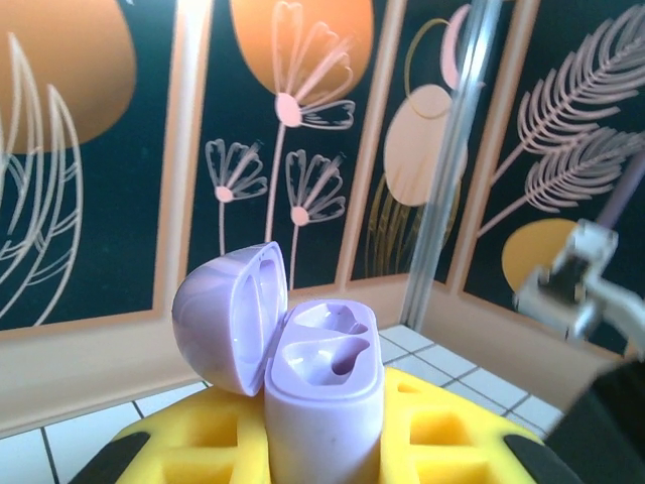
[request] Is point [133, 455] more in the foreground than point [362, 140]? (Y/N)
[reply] Y
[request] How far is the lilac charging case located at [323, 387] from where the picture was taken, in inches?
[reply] Approximately 2.5 in
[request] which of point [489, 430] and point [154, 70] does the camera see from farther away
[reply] Point [154, 70]
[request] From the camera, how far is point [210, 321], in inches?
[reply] Approximately 2.6 in
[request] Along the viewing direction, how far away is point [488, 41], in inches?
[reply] Approximately 32.3 in
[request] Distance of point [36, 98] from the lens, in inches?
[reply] Approximately 15.7 in
